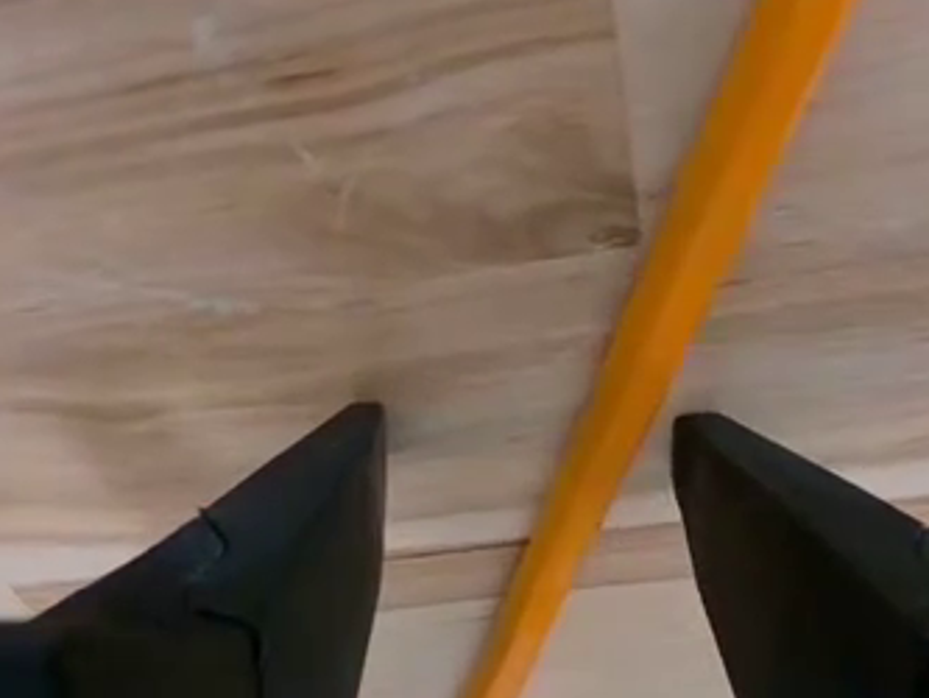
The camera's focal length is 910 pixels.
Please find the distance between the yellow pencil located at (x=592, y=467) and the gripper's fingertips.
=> 8 millimetres
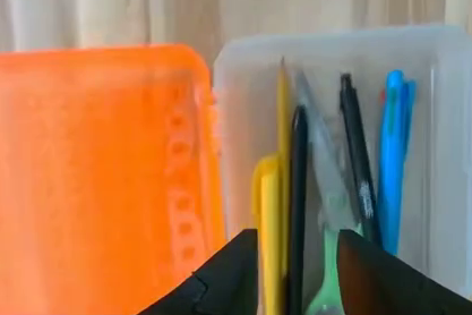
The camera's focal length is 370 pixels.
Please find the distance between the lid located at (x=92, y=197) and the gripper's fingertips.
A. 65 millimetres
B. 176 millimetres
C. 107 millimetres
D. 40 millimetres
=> B
